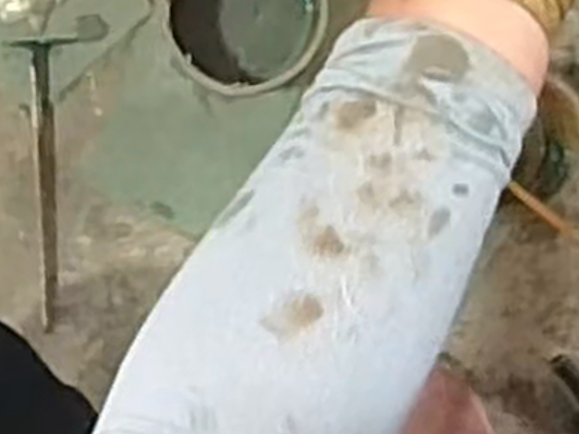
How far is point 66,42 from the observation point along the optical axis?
24.04 inches

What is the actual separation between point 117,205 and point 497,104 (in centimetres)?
33.1

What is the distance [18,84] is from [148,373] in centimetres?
33.8

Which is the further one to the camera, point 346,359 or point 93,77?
point 93,77

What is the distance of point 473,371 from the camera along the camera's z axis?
0.653m

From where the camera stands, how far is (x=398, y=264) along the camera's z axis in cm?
31.8

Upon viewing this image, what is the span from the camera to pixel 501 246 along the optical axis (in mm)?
642

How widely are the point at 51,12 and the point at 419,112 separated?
336mm

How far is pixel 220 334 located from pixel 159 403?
2.5cm

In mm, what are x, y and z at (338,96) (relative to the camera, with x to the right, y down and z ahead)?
(14, -35, 336)

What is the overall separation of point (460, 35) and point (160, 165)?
315mm

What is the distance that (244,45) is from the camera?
0.616 m

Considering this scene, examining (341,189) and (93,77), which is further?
(93,77)

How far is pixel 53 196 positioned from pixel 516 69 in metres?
0.348

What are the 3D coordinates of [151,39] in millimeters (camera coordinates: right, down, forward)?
(-76, -98, 616)

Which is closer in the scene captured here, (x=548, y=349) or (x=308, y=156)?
(x=308, y=156)

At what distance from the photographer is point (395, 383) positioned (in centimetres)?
32.4

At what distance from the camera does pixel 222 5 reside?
61.2cm

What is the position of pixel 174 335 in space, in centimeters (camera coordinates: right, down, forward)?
(-3.2, 3.4, 31.6)

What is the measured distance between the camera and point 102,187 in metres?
0.625

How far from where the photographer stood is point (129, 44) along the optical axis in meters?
0.616
